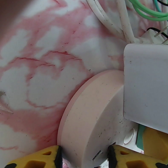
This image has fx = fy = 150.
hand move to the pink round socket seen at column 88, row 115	1 cm to the right, 3 cm up, 0 cm forward
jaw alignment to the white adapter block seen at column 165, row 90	5 cm to the right, 5 cm up
